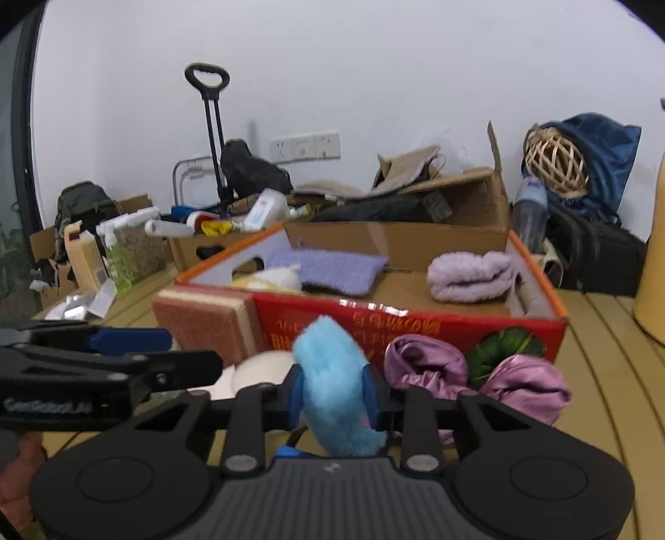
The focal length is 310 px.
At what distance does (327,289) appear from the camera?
36.9 centimetres

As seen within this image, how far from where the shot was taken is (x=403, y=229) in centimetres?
38.9

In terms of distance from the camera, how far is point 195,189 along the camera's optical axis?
3.744 feet

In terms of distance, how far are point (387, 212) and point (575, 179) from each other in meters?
0.554

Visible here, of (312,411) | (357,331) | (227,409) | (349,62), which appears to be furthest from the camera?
(349,62)

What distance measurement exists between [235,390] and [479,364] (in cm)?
16.3

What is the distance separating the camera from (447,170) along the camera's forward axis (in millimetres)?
749

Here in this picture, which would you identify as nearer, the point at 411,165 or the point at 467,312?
the point at 467,312

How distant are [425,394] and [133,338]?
0.580ft

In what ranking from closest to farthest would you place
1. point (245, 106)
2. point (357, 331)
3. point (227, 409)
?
point (227, 409)
point (357, 331)
point (245, 106)

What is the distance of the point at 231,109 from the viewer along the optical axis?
0.940 meters

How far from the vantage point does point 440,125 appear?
76.0 cm

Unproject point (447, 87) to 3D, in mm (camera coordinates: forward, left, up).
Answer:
(698, -330, 619)

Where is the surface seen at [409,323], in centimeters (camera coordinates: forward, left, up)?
(19.1, -4.8, -1.4)

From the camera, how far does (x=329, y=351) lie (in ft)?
0.461

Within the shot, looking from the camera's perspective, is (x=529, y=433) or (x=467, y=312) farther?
(x=467, y=312)

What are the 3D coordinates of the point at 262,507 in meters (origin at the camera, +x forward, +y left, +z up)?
(0.044, 0.012, -0.036)

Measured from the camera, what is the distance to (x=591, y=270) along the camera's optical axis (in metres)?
0.311

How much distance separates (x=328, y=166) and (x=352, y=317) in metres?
0.860

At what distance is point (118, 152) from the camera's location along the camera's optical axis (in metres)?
1.170

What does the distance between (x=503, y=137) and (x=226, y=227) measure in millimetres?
789

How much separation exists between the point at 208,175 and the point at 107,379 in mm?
1209

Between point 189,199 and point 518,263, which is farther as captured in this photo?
point 189,199
